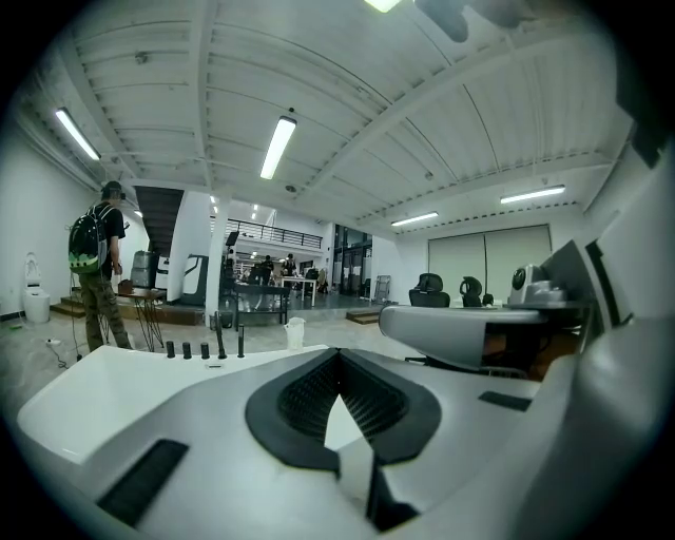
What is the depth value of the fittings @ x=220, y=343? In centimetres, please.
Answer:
71.9 cm, roughly.
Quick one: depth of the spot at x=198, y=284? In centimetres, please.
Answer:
269.9 cm or so.
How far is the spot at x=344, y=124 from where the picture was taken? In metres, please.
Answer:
Roughly 1.520 m.
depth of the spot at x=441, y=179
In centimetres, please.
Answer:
Approximately 226.2 cm.
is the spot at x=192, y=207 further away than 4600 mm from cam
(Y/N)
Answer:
N.
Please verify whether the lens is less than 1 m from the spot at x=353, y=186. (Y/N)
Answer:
N.
